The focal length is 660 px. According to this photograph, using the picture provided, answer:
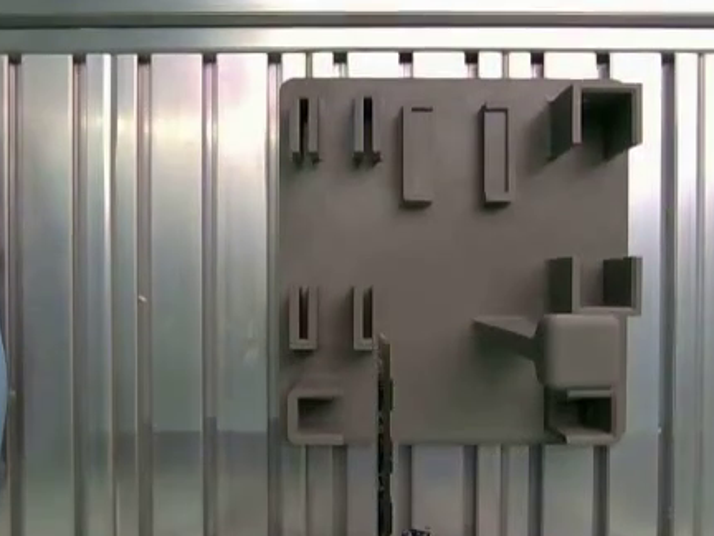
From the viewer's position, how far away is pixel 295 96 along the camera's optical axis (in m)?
0.368

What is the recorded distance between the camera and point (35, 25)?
0.400 meters

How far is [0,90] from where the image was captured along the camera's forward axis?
394mm

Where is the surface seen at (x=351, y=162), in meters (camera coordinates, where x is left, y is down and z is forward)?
(0.004, -0.061, 0.389)

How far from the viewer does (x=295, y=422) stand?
1.149 ft

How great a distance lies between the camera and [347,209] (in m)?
0.389

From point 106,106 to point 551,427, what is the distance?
0.324 meters

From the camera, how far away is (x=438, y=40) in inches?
15.74

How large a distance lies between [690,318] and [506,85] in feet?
0.583

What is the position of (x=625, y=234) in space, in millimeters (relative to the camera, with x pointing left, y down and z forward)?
(-158, -20, 390)

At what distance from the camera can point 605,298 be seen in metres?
0.382

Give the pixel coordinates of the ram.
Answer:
[385, 432]

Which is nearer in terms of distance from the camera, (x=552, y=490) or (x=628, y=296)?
(x=628, y=296)

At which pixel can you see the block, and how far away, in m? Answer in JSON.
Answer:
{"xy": [453, 174], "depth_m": 0.389}

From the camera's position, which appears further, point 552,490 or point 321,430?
point 552,490

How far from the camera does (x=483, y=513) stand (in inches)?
15.36

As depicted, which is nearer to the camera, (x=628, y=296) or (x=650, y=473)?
(x=628, y=296)

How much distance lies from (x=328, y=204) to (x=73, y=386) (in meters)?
0.190

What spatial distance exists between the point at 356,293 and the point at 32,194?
0.206 m
